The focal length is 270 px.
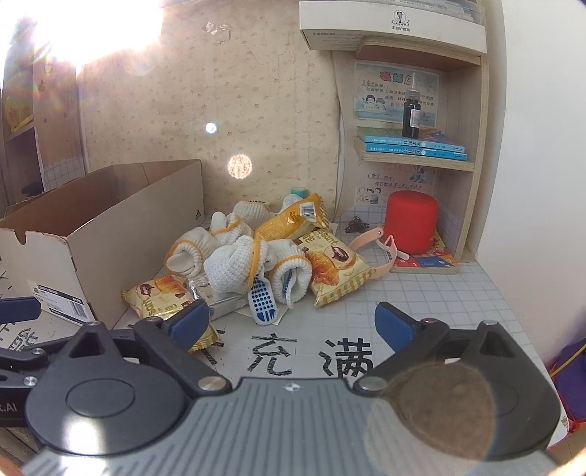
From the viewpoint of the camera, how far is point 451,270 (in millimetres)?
339

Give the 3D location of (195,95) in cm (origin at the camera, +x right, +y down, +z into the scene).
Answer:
(-17.8, -26.0, 42.4)

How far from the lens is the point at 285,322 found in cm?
27.6

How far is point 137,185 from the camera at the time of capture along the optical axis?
492 mm

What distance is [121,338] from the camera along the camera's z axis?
0.073 metres

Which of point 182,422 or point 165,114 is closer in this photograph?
point 182,422

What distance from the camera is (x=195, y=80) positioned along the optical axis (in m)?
0.411

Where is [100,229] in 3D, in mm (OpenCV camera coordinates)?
(-199, -9, 232)

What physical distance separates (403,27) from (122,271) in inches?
16.85

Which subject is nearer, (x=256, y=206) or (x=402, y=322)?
(x=402, y=322)

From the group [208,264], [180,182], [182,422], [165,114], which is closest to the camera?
[182,422]

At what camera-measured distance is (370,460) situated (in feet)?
0.110

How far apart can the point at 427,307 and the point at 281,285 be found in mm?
173

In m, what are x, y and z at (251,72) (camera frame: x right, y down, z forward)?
(-0.072, -0.282, 0.399)

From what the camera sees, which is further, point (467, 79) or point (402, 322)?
point (467, 79)

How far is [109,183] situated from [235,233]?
35.7 centimetres

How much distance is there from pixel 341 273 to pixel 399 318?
0.188 m

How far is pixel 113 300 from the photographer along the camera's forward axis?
0.837 feet

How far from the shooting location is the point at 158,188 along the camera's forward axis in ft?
1.118

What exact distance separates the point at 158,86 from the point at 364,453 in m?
0.575

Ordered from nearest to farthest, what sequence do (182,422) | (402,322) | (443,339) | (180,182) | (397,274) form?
(182,422) → (443,339) → (402,322) → (397,274) → (180,182)

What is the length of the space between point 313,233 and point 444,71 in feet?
1.137

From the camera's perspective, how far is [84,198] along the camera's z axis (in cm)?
41.7
